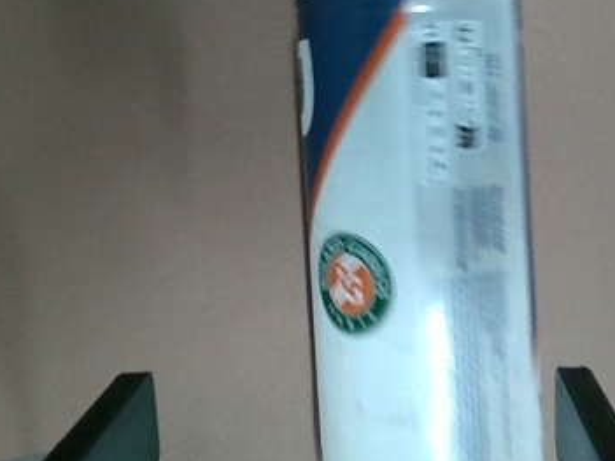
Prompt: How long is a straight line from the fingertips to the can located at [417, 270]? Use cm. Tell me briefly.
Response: 3.2 centimeters, roughly.

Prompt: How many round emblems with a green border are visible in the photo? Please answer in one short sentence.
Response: There is one round emblem with a green border.

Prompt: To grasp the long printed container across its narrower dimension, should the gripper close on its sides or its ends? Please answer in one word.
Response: Sides

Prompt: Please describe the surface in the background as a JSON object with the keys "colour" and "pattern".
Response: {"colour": "brownish beige", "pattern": "plain"}

